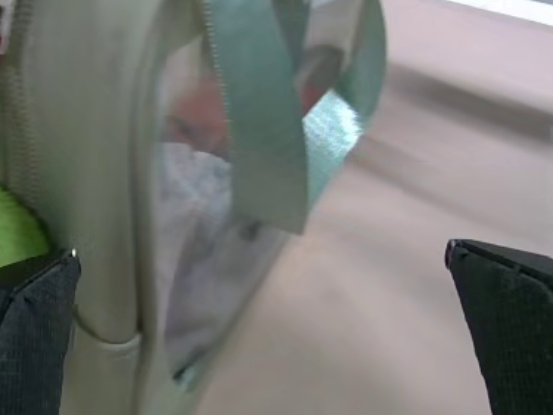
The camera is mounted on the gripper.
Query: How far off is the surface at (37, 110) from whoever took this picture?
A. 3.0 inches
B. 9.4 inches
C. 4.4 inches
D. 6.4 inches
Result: C.
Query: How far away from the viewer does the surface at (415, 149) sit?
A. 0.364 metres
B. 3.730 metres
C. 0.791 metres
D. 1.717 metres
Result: A.
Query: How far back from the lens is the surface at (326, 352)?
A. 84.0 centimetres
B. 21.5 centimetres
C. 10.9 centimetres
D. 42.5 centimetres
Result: B.
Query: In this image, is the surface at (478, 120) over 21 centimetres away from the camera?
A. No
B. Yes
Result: B.
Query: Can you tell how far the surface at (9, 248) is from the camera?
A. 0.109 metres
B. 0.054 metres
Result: A.
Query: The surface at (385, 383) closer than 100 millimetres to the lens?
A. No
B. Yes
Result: A.
